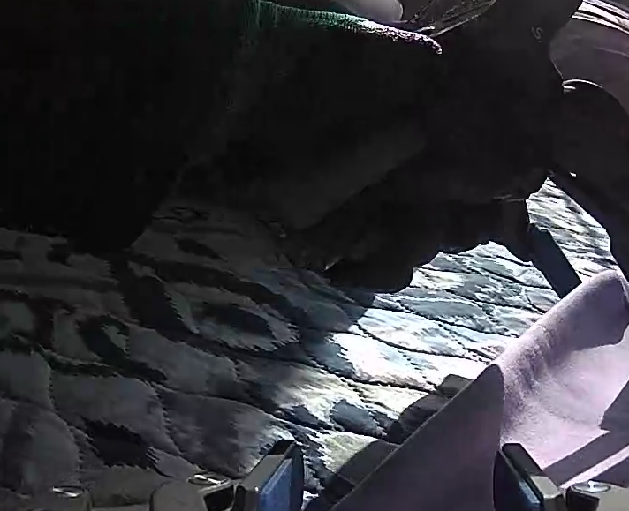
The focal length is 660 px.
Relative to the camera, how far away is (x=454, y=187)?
0.843ft

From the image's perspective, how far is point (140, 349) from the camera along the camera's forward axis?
0.322 meters

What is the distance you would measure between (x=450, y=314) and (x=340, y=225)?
169 mm

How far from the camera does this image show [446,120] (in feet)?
0.816

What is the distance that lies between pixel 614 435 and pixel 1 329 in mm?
306

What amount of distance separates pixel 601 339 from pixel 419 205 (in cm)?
14.2

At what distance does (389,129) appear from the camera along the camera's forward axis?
24.2 centimetres

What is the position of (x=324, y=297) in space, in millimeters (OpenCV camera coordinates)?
(6, 26, 405)

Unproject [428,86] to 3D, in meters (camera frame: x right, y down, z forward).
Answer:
(0.043, -0.066, 0.246)

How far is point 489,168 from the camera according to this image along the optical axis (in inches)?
10.18

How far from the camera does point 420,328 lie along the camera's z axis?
37.5 cm

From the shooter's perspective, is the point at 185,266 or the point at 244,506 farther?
the point at 185,266

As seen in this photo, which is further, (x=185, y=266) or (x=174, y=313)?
(x=185, y=266)

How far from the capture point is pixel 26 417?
261 mm

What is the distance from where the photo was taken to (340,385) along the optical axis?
31.2cm

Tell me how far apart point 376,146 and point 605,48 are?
1.161 meters

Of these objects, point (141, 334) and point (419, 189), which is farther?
point (141, 334)

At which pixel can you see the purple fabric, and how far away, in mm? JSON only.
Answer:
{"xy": [628, 409], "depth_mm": 259}
